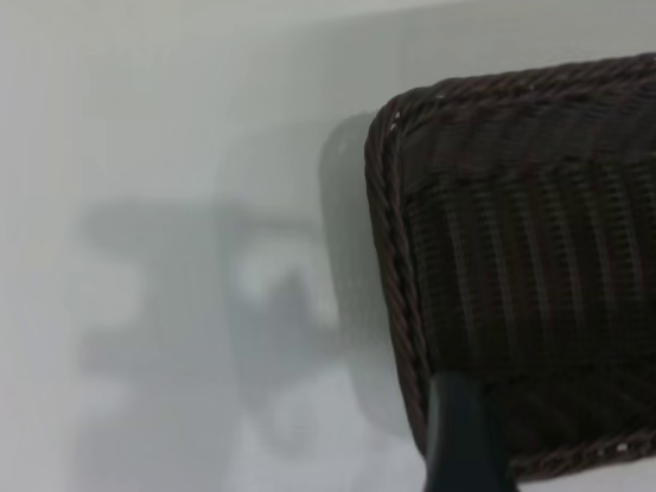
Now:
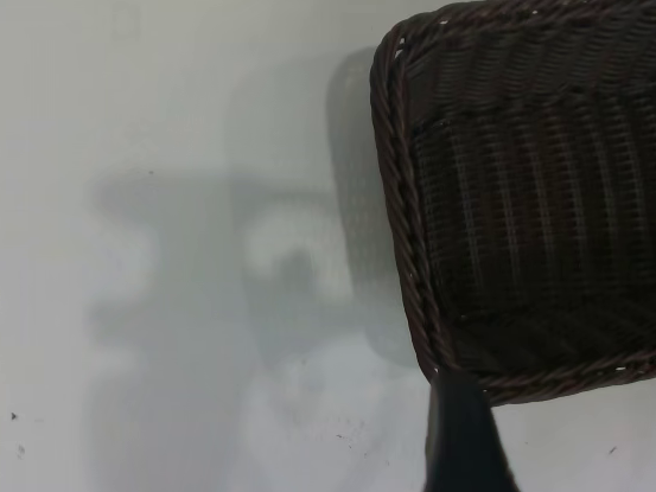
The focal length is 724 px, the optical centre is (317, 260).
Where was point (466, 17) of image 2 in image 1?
[463, 92]
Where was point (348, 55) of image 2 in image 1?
[342, 120]
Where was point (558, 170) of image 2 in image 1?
[553, 238]
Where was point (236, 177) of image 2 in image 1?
[227, 241]
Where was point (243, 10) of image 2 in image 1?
[238, 74]
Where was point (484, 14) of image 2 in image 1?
[481, 89]
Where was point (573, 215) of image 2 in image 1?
[569, 284]
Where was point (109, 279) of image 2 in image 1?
[94, 345]
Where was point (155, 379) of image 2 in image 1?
[139, 451]
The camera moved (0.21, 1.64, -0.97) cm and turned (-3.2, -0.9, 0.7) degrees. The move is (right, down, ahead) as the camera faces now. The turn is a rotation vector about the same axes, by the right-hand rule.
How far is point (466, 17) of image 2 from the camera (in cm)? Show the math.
In image 1: (463, 92)
Lens distortion: small
With the camera's turn undone = (463, 92) rotated by (3.2, 0.9, -0.7) degrees = (475, 46)
Parallax in y = 46 − 17 = 29 px
Pixels from centre = 46 − 260 = -214 px
Depth = (focal length × move down − pixels from centre × move ahead) / parallax = (724 × 1.64 − (-214) × (-0.97)) / 29 = (1187.36 − 207.58) / 29 = 979.78 / 29 = 33.8 cm
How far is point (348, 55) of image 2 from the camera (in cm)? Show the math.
In image 1: (342, 120)
Lens distortion: small
With the camera's turn undone = (342, 120) rotated by (3.2, 0.9, -0.7) degrees = (352, 77)
Parallax in y = 77 − 55 = 22 px
Pixels from centre = 77 − 260 = -183 px
Depth = (focal length × move down − pixels from centre × move ahead) / parallax = (724 × 1.64 − (-183) × (-0.97)) / 22 = (1187.36 − 177.51) / 22 = 1009.85 / 22 = 45.9 cm
